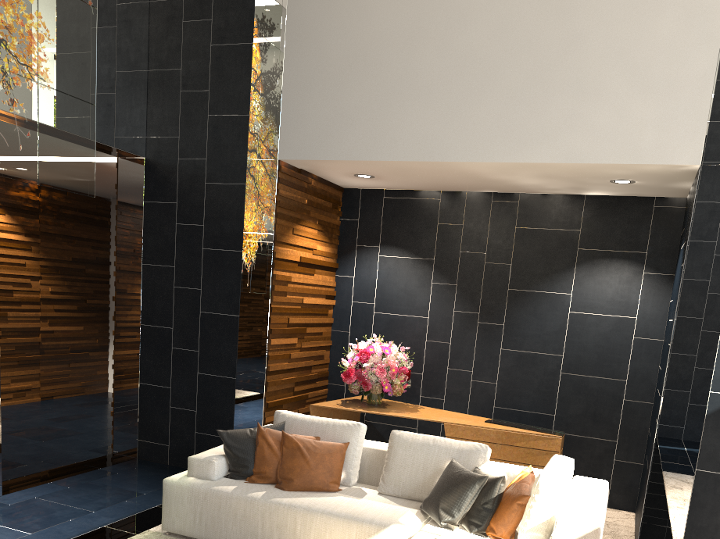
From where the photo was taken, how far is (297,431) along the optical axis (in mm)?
4721

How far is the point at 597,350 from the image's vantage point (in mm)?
6080

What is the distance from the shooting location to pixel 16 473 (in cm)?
557

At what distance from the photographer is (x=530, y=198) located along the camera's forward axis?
21.1 feet

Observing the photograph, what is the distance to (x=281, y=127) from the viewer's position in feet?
19.6

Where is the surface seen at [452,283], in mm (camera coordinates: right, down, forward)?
(893, 137, 6646)

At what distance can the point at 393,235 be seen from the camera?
6911 millimetres

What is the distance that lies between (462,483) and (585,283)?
2.94 meters

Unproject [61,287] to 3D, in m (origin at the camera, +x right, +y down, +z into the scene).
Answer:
(-4.02, 0.25, 9.32)

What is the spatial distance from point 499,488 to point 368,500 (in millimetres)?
927

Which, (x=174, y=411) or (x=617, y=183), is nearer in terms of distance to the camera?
(x=617, y=183)

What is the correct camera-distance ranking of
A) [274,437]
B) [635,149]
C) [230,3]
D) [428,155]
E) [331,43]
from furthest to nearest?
[230,3], [331,43], [428,155], [635,149], [274,437]

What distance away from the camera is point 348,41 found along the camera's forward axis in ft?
19.0

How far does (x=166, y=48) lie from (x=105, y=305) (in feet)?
15.8

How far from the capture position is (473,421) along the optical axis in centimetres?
579

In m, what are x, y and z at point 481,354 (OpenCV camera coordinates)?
(1.17, 0.81, 6.48)

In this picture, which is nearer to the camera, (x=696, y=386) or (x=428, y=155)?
(x=696, y=386)

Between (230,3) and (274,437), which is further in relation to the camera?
(230,3)

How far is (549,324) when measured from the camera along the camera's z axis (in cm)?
626

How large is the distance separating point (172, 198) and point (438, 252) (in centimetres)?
251

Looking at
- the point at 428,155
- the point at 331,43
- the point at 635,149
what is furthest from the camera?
the point at 331,43

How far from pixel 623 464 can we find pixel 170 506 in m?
4.01

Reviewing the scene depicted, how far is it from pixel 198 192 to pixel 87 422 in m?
3.40
